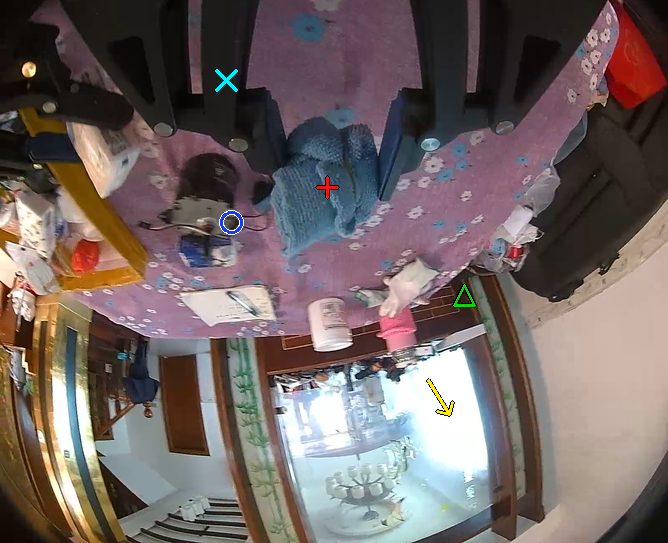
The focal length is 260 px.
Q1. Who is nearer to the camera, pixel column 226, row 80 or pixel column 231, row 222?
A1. pixel column 226, row 80

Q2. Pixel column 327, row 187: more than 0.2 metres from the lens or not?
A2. no

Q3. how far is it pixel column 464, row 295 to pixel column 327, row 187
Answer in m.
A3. 1.519 metres

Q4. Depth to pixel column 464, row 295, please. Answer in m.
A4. 1.378 metres

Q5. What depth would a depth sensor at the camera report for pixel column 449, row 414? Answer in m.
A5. 1.269 metres

